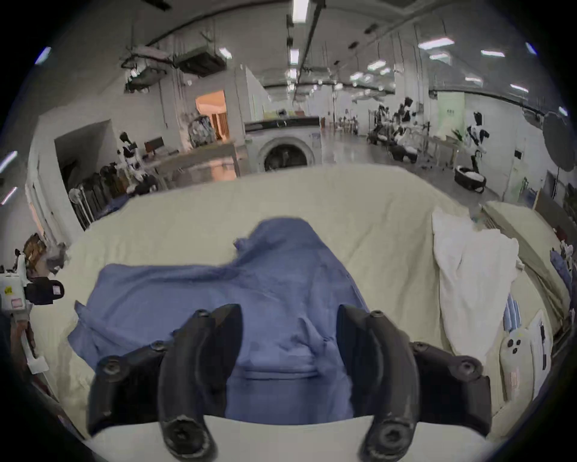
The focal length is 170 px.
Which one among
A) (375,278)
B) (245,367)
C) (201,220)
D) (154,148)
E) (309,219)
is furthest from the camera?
(154,148)

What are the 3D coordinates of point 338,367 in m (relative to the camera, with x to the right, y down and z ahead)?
(0.062, 0.166, 0.160)

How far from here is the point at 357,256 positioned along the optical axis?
30.8cm

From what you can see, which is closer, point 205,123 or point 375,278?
point 375,278

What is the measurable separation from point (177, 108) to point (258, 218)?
645.0 centimetres

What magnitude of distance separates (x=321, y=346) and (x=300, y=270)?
5.18 inches

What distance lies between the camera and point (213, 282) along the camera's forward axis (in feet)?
0.924

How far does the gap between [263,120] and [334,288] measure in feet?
4.129

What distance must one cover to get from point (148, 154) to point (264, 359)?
19.767 ft

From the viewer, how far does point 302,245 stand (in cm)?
32.8

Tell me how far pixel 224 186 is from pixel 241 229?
401 mm

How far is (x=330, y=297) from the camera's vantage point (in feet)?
0.790

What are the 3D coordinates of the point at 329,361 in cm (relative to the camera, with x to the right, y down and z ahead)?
(5.1, 16.1, 16.7)

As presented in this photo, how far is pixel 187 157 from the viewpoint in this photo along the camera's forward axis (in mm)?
1039

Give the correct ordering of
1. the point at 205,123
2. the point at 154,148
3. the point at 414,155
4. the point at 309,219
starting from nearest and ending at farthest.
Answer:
the point at 309,219 → the point at 205,123 → the point at 414,155 → the point at 154,148

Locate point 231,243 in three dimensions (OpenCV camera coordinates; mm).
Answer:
(-130, 28, 376)

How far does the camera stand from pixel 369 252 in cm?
31.2

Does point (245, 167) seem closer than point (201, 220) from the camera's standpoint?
No

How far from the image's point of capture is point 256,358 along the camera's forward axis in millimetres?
179

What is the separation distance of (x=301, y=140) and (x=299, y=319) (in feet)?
4.125

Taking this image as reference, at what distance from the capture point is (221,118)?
194.19 inches

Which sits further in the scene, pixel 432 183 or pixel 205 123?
pixel 432 183

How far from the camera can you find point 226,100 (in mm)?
4493
